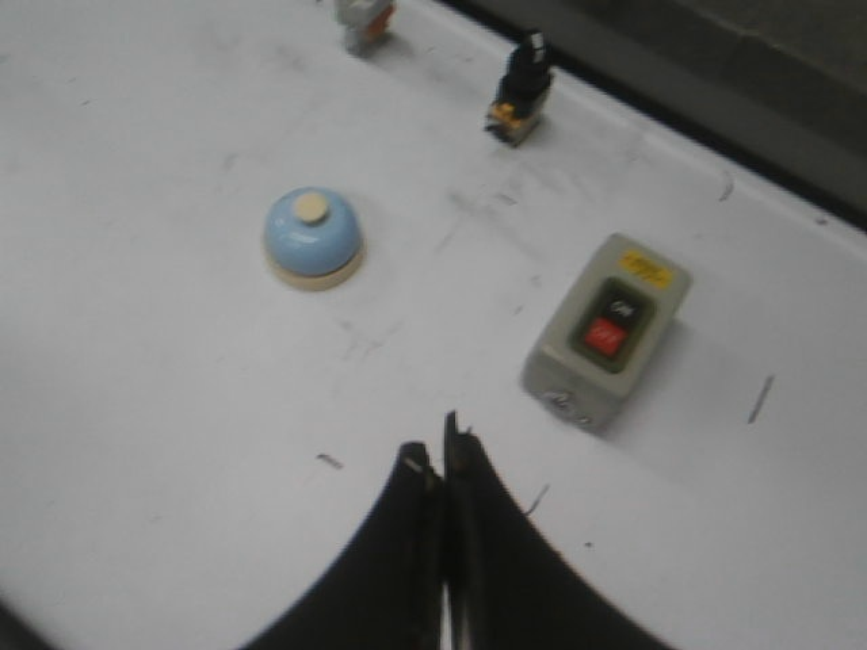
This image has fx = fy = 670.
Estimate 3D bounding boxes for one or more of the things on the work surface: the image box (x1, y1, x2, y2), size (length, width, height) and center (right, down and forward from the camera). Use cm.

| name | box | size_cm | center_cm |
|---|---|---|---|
| gray switch box | [523, 234, 691, 431] | [10.1, 5.5, 5.4] | [9.7, 0.6, 39.0] |

